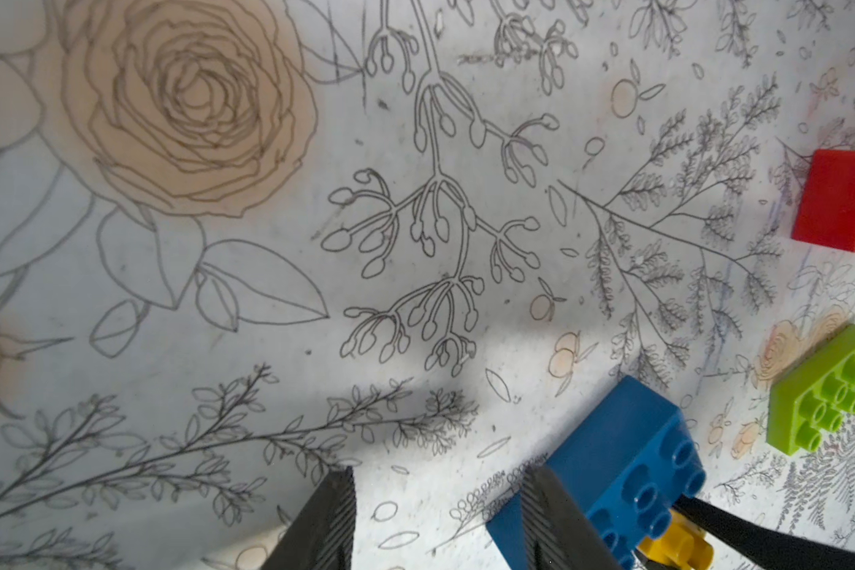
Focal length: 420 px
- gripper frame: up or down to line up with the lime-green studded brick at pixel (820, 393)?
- down
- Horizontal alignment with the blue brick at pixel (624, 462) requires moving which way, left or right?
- right
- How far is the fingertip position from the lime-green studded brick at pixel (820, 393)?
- approx. 7.4 inches
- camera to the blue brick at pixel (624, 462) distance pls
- approx. 4.6 inches
